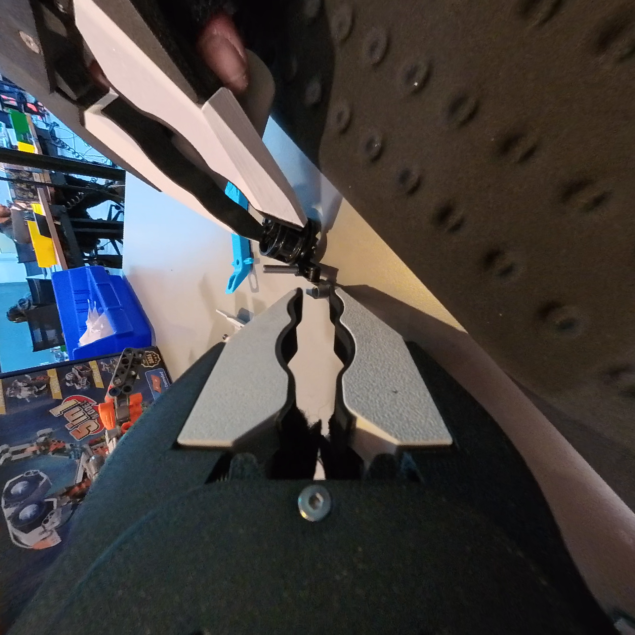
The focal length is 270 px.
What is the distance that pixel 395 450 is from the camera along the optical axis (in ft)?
0.204

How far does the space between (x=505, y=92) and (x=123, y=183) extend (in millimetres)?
3745

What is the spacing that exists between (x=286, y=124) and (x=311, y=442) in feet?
0.602

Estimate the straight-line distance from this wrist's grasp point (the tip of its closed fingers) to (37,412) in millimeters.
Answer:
394

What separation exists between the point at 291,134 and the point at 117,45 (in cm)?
7.4

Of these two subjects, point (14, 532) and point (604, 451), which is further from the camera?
point (14, 532)

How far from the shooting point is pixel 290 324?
0.102m

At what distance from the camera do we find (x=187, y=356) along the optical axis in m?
0.352

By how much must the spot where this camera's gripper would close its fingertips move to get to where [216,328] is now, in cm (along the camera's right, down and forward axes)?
(-10.6, 2.7, 12.6)

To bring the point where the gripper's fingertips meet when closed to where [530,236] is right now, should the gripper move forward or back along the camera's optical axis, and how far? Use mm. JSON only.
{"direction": "back", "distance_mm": 74}

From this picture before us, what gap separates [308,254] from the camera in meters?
0.155

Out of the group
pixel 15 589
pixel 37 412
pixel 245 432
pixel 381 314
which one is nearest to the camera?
pixel 245 432

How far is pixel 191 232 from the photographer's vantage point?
0.280m

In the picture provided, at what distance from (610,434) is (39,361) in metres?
6.972

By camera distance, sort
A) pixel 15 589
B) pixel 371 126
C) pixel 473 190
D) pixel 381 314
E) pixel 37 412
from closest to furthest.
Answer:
1. pixel 473 190
2. pixel 371 126
3. pixel 381 314
4. pixel 15 589
5. pixel 37 412

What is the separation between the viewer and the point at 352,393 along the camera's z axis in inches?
2.96

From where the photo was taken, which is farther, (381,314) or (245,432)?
(381,314)

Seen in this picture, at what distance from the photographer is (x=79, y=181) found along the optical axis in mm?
2606

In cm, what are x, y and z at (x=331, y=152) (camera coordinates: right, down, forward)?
(0.6, -7.6, 12.2)

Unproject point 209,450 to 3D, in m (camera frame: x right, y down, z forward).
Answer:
(-0.025, 0.031, 0.062)

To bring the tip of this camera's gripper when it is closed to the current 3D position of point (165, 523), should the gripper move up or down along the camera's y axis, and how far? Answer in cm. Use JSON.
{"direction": "down", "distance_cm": 5.1}

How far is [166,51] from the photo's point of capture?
0.082m

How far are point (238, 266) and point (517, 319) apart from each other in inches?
7.06

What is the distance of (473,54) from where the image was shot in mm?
79

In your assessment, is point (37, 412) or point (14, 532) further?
point (37, 412)

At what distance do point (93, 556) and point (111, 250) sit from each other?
13.150ft

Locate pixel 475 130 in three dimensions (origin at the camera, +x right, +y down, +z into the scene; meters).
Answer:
(0.049, -0.057, 0.082)
